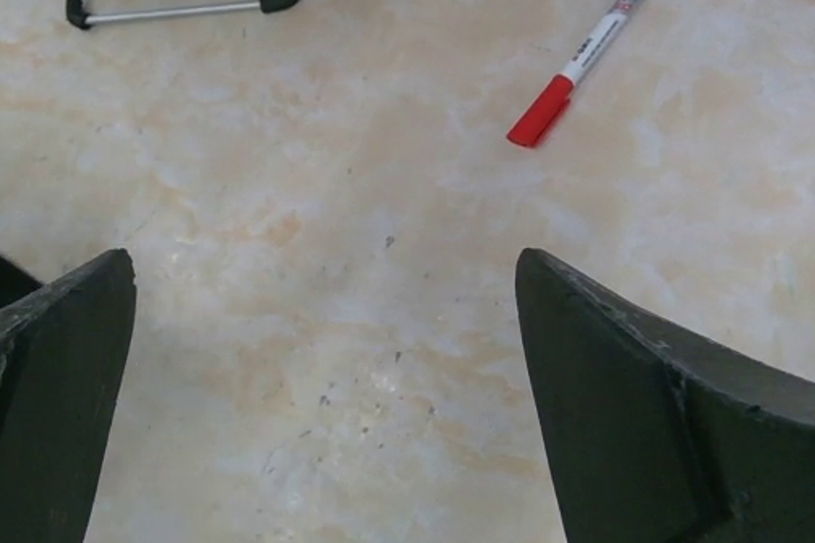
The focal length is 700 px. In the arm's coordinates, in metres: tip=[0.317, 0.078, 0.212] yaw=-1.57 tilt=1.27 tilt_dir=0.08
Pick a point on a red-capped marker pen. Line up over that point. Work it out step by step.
Red-capped marker pen: at (548, 107)
Spot straight below the gripper: (434, 369)
Offset right in the picture: about 0.064 m
Offset up in the picture: about 0.121 m
Picture right, in the arm's axes = (cos(yaw), sin(yaw)) = (cos(-1.57), sin(-1.57)) = (0.001, -1.000)
Picture up, in the arm's axes = (-sin(yaw), cos(yaw)) = (1.000, 0.001)
Move = offset right * picture right + offset up * picture up = 0.064 * (0.001, -1.000) + 0.121 * (1.000, 0.001) = (0.121, -0.064) m
Goal = tip + move = (0.317, 0.078) + (0.121, -0.064) = (0.438, 0.014) m
Length of the move = sqrt(0.121^2 + (-0.064)^2) = 0.137 m
Lined up already (within 0.02 m)? 0.137 >= 0.02, so no
